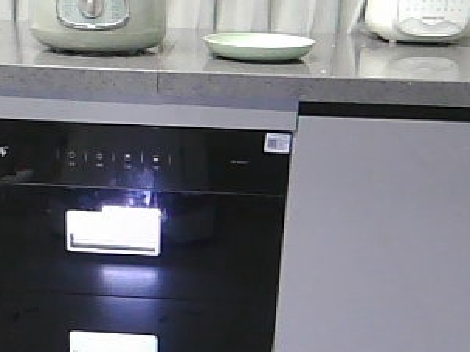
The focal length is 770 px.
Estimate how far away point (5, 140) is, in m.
1.315
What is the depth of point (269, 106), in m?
1.226
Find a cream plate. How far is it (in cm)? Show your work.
Pixel: (301, 45)
Edge pixels: (210, 47), (311, 47)
Apparent size = 311 - 210 = 101 px
Physical size ≈ 17.2 cm
Distance from the camera = focal length × physical size / apparent size = 770 × 17.2 / 101 = 131.1 cm
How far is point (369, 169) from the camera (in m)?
1.259
